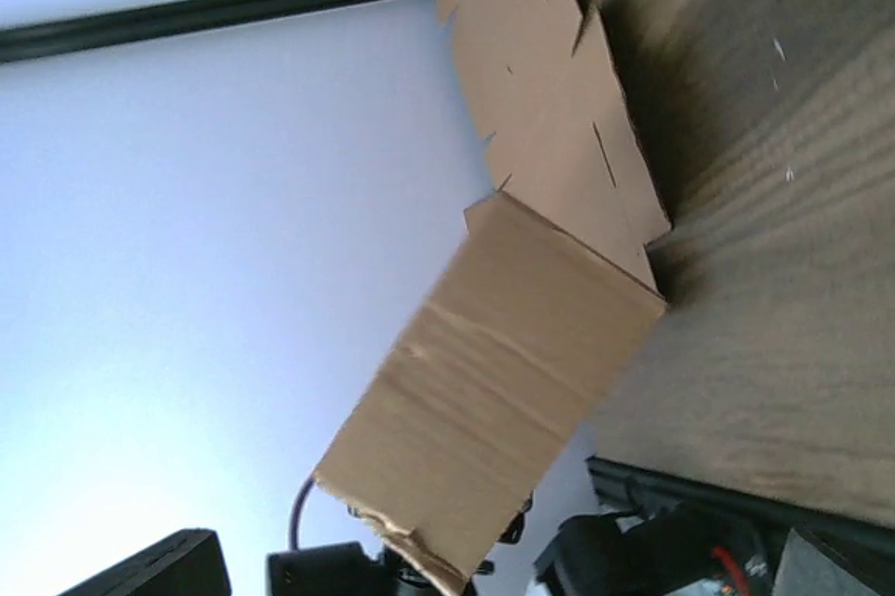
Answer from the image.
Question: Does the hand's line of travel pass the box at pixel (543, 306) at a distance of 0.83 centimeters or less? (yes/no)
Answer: no

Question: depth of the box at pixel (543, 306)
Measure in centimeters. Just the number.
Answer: 15.3

